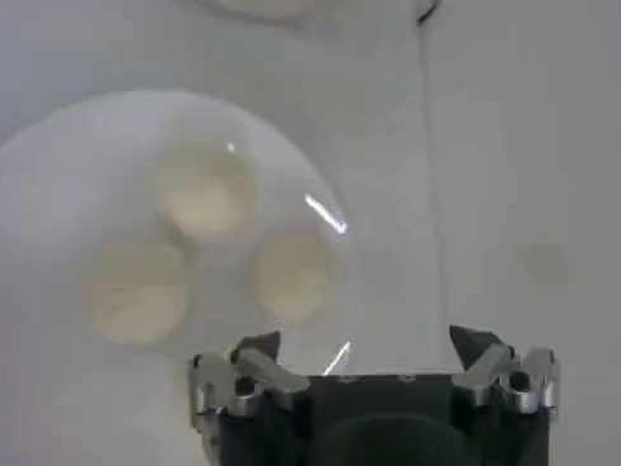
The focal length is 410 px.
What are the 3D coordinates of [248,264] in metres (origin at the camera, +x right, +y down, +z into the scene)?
(-0.056, 0.029, 0.390)

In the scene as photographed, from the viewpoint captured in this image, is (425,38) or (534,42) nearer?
(534,42)

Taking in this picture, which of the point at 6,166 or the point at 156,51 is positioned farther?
the point at 156,51

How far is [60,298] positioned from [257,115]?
246 millimetres

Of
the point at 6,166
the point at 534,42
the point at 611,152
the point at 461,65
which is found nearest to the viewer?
the point at 6,166

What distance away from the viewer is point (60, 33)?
0.344 meters

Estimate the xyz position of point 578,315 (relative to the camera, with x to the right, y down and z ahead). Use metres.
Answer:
(0.259, 0.080, 0.373)

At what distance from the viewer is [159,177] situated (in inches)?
13.94

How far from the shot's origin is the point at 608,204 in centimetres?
35.9

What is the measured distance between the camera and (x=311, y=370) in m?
0.404

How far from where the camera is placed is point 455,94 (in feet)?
1.668

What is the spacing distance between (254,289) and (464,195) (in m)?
0.275

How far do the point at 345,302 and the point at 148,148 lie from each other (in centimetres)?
24.4

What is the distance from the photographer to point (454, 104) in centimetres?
50.9

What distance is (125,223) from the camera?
335mm

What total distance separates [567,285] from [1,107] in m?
0.496

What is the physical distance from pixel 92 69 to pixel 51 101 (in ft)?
0.149

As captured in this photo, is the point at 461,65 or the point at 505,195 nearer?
the point at 505,195

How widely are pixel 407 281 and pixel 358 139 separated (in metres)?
0.190

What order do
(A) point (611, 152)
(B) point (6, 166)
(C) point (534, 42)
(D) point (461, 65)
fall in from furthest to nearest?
(D) point (461, 65), (C) point (534, 42), (A) point (611, 152), (B) point (6, 166)

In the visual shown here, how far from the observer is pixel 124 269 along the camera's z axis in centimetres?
32.8

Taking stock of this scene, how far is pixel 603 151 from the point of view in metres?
0.365

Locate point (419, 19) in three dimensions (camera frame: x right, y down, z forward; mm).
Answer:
(153, -298, 566)
